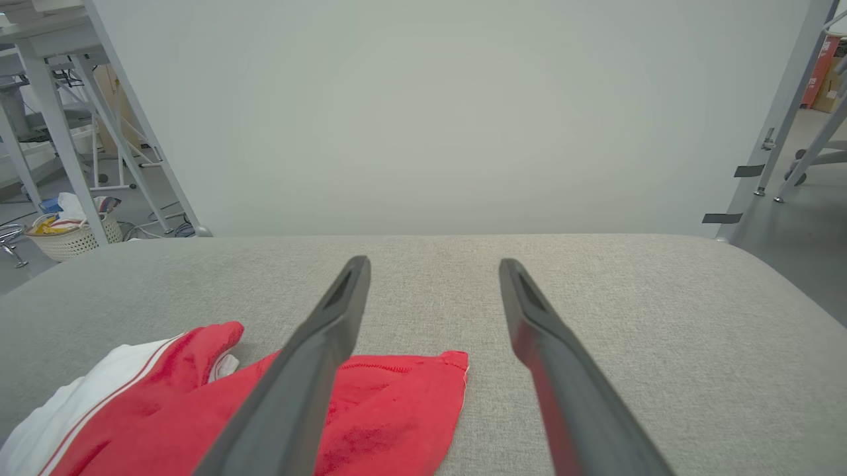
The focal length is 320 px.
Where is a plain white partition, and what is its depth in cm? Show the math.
Pixel: (429, 118)
Opposite edges: (147, 117), (765, 117)
Size in pixels = 765 - 147 = 618 px
Actual size ≈ 117.1 cm
Depth = focal length × actual size / size in pixels = 320 × 117.1 / 618 = 60.6 cm
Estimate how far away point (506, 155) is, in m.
0.597
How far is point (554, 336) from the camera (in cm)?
7.6
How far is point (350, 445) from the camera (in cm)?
18.9
